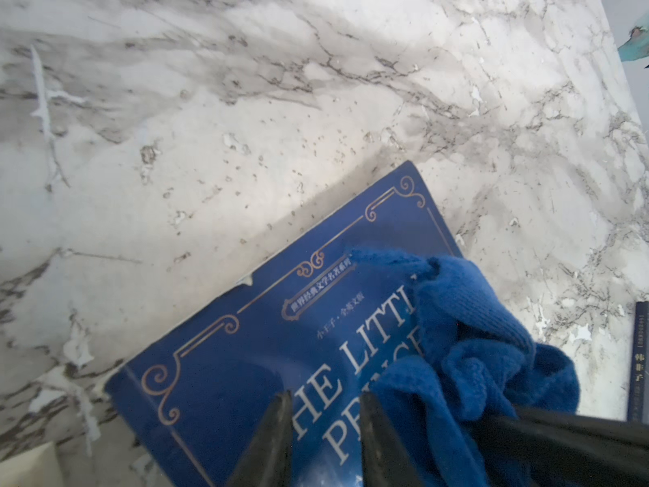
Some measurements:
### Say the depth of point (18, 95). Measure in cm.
8.9cm.

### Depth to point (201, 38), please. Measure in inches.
4.8in.

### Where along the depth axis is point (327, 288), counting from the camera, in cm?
10.7cm.

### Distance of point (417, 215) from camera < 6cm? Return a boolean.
False

